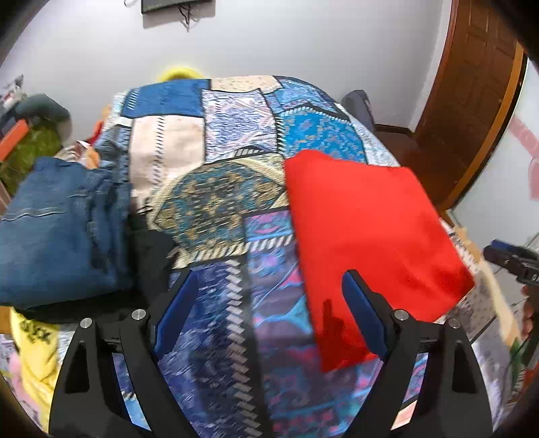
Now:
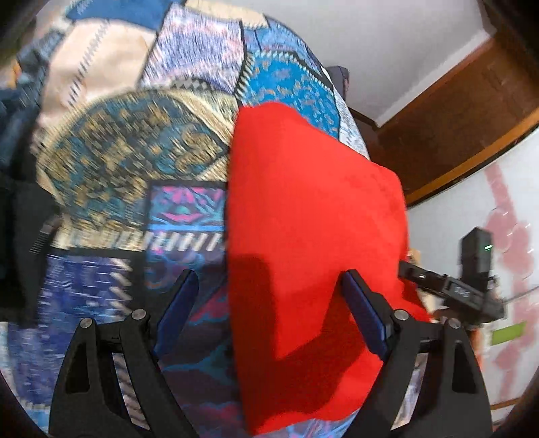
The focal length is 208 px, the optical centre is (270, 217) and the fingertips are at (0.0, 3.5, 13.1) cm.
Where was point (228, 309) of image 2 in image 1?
[303, 277]
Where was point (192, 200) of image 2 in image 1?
[271, 219]
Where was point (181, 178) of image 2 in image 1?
[260, 209]
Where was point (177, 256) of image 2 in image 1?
[267, 251]
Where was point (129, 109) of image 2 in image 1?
[214, 176]
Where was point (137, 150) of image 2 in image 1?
[227, 199]
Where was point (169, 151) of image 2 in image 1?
[249, 196]
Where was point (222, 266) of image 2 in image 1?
[295, 252]
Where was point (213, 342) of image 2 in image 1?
[295, 299]
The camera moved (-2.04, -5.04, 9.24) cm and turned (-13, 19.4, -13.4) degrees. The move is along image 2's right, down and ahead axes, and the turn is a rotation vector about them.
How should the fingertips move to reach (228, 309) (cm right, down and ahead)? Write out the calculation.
Match in image 1: (303, 277)
Lens distortion: small
With the camera's turn undone = (303, 277) rotated by (13, -19.4, 13.4) degrees = (223, 226)
Disparity in y = 226 - 309 = -83 px
Pixels from centre = 226 - 217 = 9 px
Depth = (focal length * move down - pixels from centre * move ahead) / disparity = (208 * (-5.04) - 9 * 9.24) / (-83) = (-1048.32 - 83.16) / (-83) = -1131.48 / (-83) = 13.6 cm
Right of the camera ~ -3.0 cm
Down from the camera ~ 6.6 cm
From the fingertips = (right, down, depth) - fingertips = (-3.0, 6.6, 13.6) - (0.0, 3.5, 13.1) = (-3.0, 3.1, 0.5) cm
Between the fingers? no
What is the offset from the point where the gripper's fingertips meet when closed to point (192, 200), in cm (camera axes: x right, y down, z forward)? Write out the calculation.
Match in image 1: (271, 219)
Lens distortion: small
With the camera's turn undone = (271, 219) rotated by (13, -19.4, 13.4) degrees = (203, 161)
Disparity in y = 161 - 200 = -39 px
Pixels from centre = 161 - 217 = -56 px
Depth = (focal length * move down - pixels from centre * move ahead) / disparity = (208 * (-5.04) - (-56) * 9.24) / (-39) = (-1048.32 - (-517.44)) / (-39) = -530.88 / (-39) = 13.6 cm
Right of the camera ~ -5.4 cm
Down from the camera ~ -1.2 cm
From the fingertips = (right, down, depth) - fingertips = (-5.4, -1.2, 13.6) - (0.0, 3.5, 13.1) = (-5.4, -4.7, 0.5) cm
Between the fingers? no
